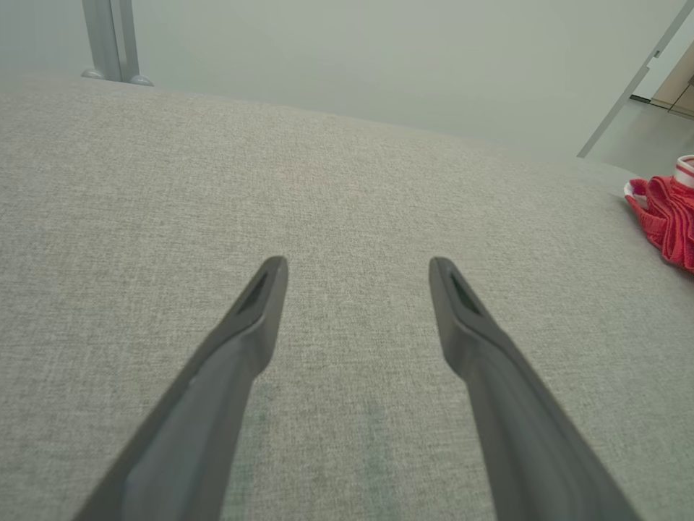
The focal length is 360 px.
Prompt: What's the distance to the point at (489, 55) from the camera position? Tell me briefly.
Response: Maybe 22.7 inches.

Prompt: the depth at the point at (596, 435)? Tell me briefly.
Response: 6.5 inches.

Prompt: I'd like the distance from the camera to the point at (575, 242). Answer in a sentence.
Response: The depth is 10.6 inches.

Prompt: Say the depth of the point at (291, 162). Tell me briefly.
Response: Around 9.8 inches.

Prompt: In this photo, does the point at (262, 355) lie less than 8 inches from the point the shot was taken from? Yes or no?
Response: yes

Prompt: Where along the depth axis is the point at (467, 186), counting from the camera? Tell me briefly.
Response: Somewhere near 11.3 inches.

